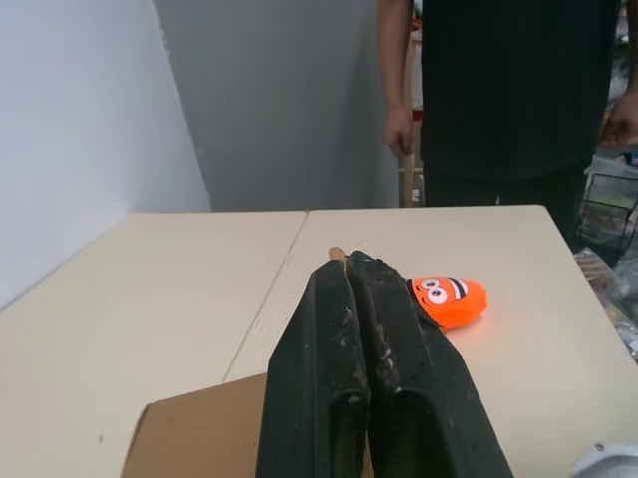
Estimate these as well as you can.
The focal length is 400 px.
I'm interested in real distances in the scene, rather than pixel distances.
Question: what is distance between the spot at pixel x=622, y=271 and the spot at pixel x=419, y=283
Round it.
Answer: approximately 111 cm

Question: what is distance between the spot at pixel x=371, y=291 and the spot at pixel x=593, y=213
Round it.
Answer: approximately 144 cm

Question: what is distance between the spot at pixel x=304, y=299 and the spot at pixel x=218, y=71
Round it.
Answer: approximately 94 cm

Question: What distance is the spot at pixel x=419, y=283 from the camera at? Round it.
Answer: approximately 42 cm

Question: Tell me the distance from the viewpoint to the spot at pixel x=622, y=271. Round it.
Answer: approximately 118 cm

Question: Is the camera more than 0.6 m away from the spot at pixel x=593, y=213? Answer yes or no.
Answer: yes

